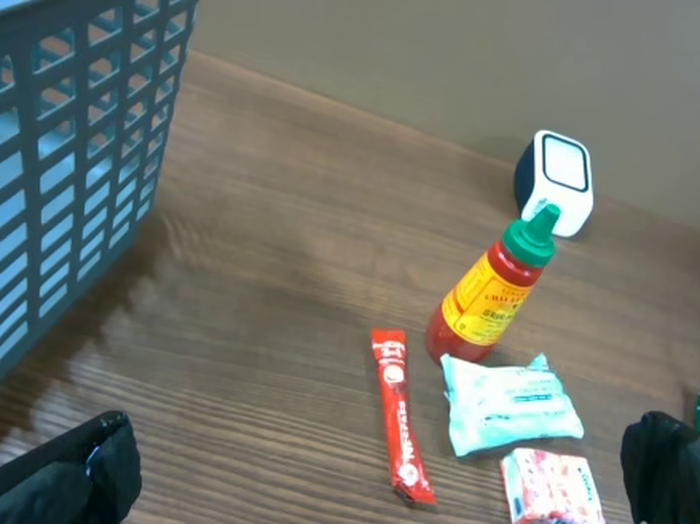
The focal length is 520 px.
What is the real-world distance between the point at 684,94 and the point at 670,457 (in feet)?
2.566

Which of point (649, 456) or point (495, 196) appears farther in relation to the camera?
point (495, 196)

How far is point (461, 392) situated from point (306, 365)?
131mm

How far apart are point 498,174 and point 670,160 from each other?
0.898 feet

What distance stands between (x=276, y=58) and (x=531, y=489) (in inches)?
24.48

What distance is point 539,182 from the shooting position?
2.144ft

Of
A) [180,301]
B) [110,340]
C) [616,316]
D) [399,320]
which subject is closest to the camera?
[110,340]

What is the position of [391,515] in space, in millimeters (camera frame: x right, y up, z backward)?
(30, -182, -372)

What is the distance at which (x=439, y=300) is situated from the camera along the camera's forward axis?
0.537 meters

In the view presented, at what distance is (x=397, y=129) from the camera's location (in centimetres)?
75.2

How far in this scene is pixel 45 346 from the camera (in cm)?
38.4

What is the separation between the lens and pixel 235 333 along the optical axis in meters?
0.438

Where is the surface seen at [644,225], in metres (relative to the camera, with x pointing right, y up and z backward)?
(0.468, 0.058, -0.786)

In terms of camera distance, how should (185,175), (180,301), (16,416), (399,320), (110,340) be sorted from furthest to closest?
(185,175)
(399,320)
(180,301)
(110,340)
(16,416)

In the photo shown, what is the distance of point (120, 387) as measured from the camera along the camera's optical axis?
38.0 cm

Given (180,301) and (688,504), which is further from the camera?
(180,301)

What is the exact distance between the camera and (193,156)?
0.576 m

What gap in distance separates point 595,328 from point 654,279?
0.609ft

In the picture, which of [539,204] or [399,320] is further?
[539,204]

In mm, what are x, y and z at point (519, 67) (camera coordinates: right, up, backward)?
(233, 268, -694)

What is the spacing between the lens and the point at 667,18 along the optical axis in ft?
2.049

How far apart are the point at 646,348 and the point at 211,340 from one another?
489 mm

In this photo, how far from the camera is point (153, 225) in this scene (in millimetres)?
491
